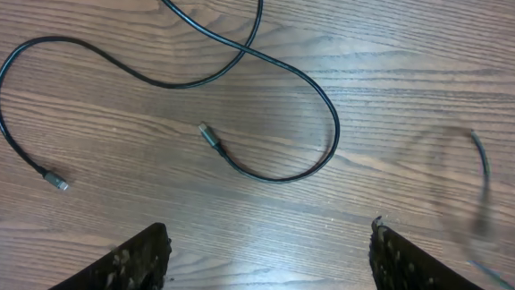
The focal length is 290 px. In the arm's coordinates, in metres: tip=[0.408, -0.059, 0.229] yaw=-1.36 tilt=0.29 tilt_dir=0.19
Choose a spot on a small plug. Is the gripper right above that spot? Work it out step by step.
Small plug: at (53, 178)
Spot straight below the gripper: (269, 131)
Gap right in the image ≈ -0.253 m
Gap up in the image ≈ -0.059 m
Image right, in the arm's axes = (cos(yaw), sin(yaw)) = (cos(-1.36), sin(-1.36)) = (0.209, -0.978)
Image up, in the arm's axes = (-sin(yaw), cos(yaw)) = (0.978, 0.209)
Move = gap right · image right + gap up · image up = -0.253 · (0.209, -0.978) + (-0.059) · (0.978, 0.209) = (-0.111, 0.235) m
Target = tip + move = (0.408, -0.059) + (-0.111, 0.235) = (0.297, 0.176) m
Length of the move = √((-0.111)² + 0.235²) = 0.260 m
Lined up (within 0.02 m)? 0.260 ≥ 0.02, so no
